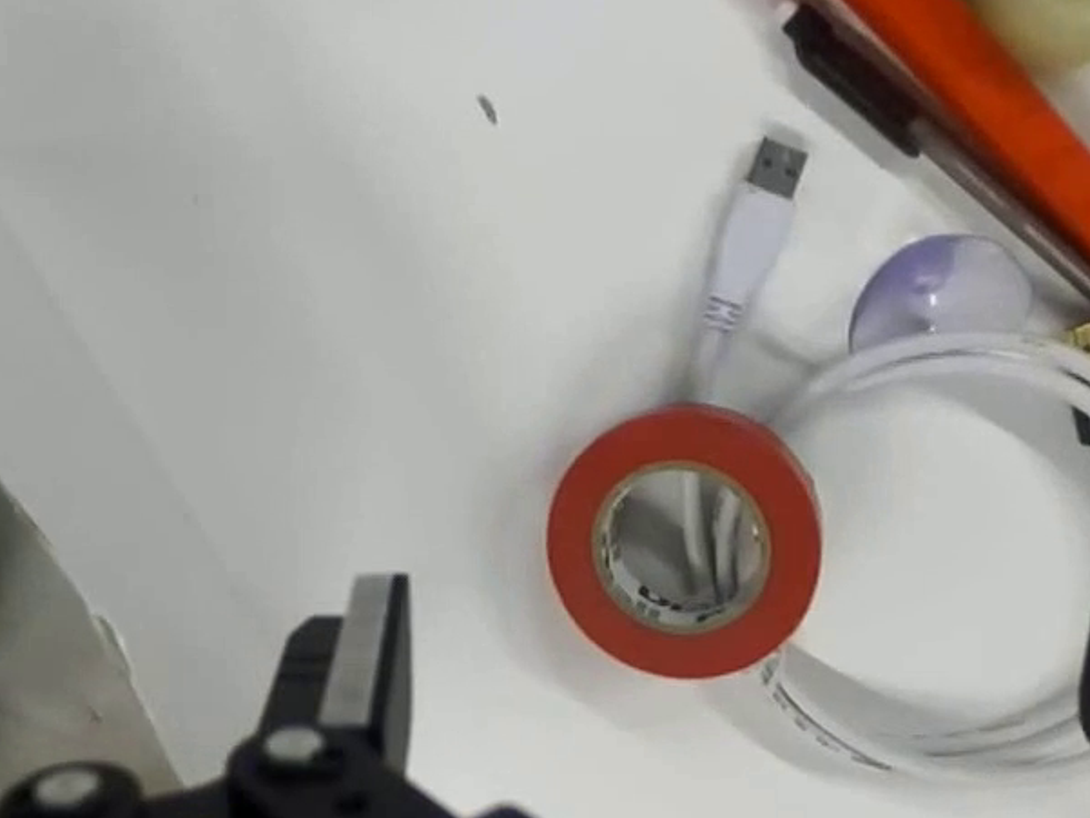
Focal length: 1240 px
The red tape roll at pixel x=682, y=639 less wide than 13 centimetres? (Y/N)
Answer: Y.
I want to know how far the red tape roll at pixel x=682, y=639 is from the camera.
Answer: 30.0 centimetres.
